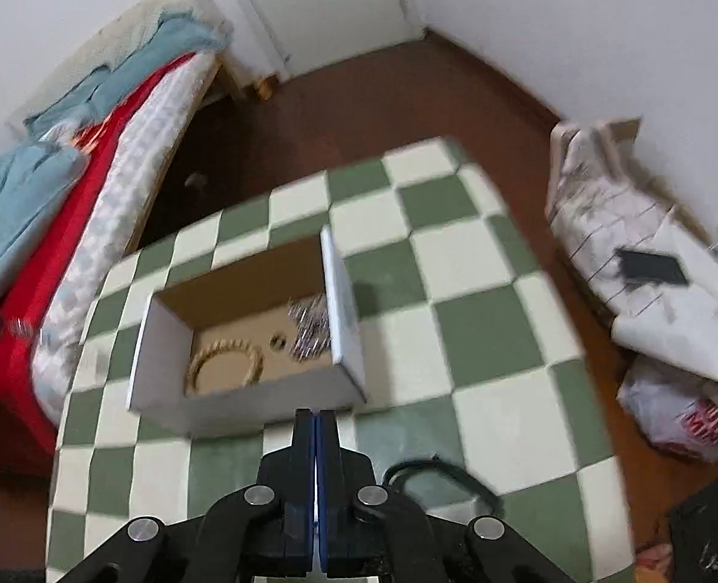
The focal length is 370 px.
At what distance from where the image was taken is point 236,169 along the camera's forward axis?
148.5 centimetres

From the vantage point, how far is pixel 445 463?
212 millimetres

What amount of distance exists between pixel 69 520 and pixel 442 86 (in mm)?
1815

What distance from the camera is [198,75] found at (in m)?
1.272

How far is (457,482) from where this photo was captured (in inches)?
8.68

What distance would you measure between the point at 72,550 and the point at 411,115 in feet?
5.156

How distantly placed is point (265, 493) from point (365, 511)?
2.2 cm

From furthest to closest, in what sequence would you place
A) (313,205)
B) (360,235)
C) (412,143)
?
(412,143)
(313,205)
(360,235)

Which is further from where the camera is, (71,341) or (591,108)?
(591,108)

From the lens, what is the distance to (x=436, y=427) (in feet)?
0.812

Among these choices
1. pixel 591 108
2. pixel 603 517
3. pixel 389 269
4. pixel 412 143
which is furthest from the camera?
pixel 412 143

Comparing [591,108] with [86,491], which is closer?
[86,491]

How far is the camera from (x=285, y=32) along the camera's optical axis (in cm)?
176.6

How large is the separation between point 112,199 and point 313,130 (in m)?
1.012

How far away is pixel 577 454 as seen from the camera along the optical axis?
205 millimetres

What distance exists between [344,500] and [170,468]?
284 mm

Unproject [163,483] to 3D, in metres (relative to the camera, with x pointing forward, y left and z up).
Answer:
(0.270, 0.173, -0.171)

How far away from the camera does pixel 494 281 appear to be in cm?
30.4

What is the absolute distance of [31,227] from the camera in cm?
58.3

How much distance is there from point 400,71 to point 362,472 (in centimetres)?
197.1

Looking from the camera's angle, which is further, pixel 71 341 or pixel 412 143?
pixel 412 143

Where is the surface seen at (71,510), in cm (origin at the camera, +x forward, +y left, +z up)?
(26.7, 31.3, -23.9)

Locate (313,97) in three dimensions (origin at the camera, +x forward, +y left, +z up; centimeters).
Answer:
(172.4, 20.3, 99.7)
